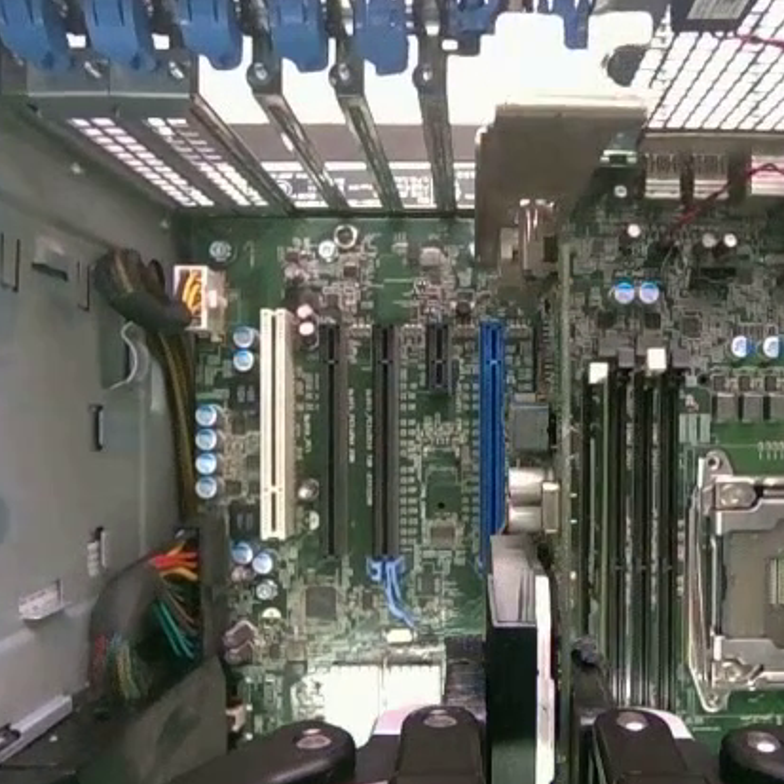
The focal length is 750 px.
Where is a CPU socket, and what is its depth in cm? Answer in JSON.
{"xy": [783, 559], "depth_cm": 29.2}
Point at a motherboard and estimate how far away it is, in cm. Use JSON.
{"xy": [748, 384], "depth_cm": 29.3}
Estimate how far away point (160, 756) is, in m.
0.217
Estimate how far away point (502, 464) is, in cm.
28.5
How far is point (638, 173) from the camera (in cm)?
28.0
